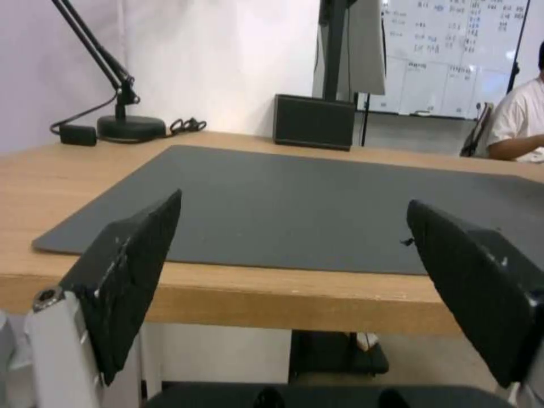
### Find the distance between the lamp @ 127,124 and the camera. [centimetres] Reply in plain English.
The estimated depth of the lamp @ 127,124 from the camera is 63.4 centimetres.

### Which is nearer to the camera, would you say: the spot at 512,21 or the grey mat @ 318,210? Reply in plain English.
Measured from the camera, the closer of the spot at 512,21 and the grey mat @ 318,210 is the grey mat @ 318,210.

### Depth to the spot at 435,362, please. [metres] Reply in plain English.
The z-distance from the camera to the spot at 435,362 is 1.328 metres.

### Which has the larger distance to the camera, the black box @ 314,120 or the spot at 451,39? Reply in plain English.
In terms of distance to the camera, between the black box @ 314,120 and the spot at 451,39 the larger belongs to the spot at 451,39.

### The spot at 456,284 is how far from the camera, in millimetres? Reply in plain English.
From the viewpoint of this photo, the spot at 456,284 is 96 millimetres away.

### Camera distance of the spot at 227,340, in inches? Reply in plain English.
Seen from the camera, the spot at 227,340 lies at a depth of 41.3 inches.

